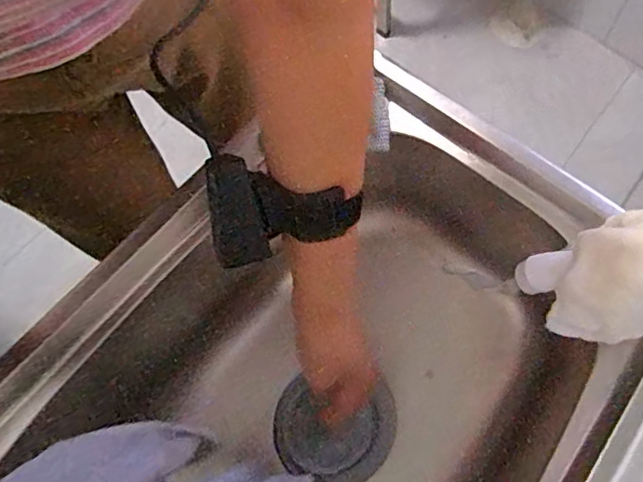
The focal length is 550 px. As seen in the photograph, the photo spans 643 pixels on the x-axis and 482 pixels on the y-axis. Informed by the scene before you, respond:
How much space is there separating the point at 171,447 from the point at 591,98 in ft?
4.370

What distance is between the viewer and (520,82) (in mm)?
1420

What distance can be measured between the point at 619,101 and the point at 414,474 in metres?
1.181

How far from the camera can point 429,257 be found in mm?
542

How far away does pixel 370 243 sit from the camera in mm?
563

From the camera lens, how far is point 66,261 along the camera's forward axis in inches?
49.62

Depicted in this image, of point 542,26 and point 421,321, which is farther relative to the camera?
point 542,26

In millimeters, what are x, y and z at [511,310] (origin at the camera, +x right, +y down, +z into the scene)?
(184, 68, 506)

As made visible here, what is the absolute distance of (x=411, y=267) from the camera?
1.804ft

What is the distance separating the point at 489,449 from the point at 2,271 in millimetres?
1037

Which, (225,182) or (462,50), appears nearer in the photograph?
(225,182)

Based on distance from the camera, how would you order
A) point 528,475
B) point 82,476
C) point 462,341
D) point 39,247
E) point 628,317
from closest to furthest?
1. point 628,317
2. point 82,476
3. point 528,475
4. point 462,341
5. point 39,247

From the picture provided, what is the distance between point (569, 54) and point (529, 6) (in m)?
0.187

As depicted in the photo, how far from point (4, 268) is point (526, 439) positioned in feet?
3.507

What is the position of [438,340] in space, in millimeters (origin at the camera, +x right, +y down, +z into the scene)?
(119, 98, 534)

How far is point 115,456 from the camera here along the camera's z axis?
1.226 ft

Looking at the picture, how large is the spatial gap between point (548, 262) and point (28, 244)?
1.148 m

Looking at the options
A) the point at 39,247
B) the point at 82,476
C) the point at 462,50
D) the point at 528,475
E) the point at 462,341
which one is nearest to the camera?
the point at 82,476

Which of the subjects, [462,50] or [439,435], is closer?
[439,435]

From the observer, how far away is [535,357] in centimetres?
49.0

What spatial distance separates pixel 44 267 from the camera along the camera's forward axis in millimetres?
1237

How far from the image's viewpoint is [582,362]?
1.513ft

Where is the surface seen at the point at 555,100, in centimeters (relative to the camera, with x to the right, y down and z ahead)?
(63.9, -38.2, 137.9)
